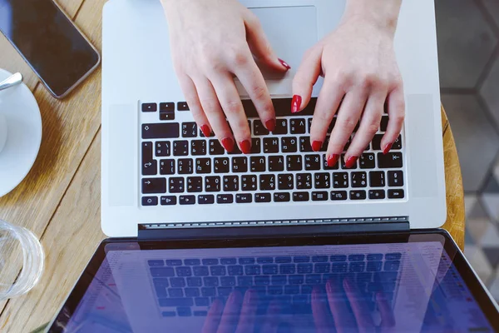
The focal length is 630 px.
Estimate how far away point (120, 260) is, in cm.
63.1
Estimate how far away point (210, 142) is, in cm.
66.0
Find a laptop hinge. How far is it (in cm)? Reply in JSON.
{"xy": [273, 229], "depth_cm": 66.1}
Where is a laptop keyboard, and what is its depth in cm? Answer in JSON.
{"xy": [263, 168], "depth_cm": 65.5}
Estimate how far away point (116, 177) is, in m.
0.667
